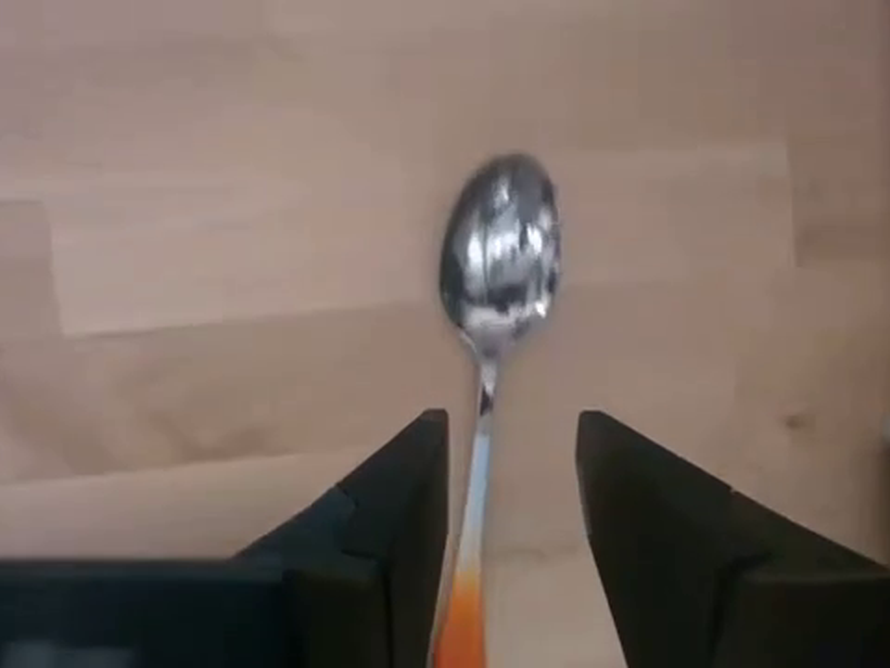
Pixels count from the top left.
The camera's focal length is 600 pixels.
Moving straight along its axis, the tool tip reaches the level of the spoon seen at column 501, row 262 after 95 millimetres.
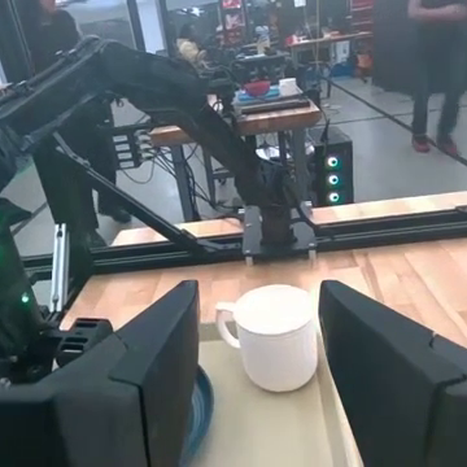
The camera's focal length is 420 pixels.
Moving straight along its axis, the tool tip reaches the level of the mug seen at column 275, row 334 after 262 millimetres.
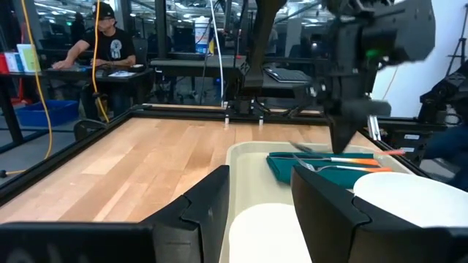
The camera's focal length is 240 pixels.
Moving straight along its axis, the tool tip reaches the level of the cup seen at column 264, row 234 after 66 millimetres.
